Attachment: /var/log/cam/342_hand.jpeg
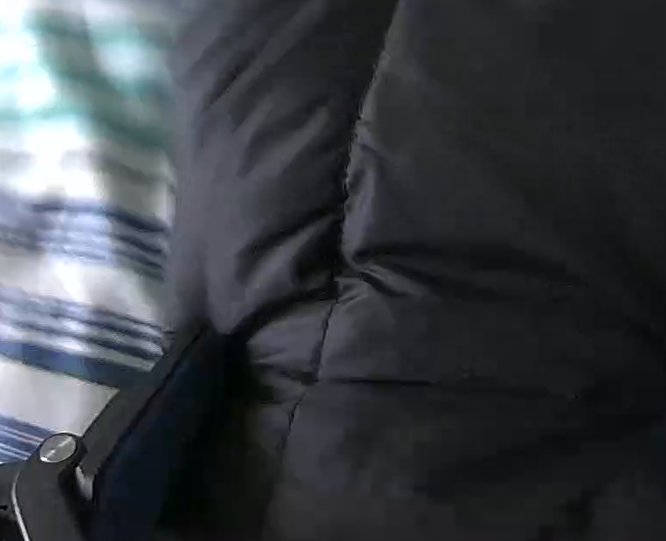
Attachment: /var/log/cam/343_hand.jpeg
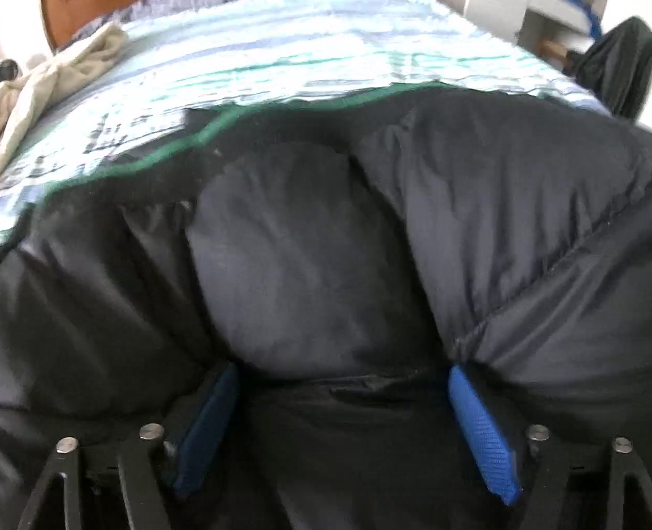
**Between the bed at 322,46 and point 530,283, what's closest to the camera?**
point 530,283

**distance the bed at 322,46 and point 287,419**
55.1 cm

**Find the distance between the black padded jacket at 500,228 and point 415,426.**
7.2 cm

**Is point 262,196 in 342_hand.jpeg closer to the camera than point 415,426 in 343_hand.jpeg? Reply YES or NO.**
NO

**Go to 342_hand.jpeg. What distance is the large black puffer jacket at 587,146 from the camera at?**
10.4 cm

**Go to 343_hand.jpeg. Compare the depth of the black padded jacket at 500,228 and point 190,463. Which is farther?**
the black padded jacket at 500,228

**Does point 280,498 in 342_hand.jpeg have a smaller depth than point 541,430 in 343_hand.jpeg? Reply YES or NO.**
NO

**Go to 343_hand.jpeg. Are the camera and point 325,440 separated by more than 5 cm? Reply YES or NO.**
YES

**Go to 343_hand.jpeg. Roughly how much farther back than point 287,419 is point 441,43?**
39.3 cm

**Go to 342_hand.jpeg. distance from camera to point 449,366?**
10.2 cm

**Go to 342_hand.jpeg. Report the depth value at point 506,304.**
10.2 cm

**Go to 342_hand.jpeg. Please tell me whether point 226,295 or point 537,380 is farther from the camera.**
point 226,295

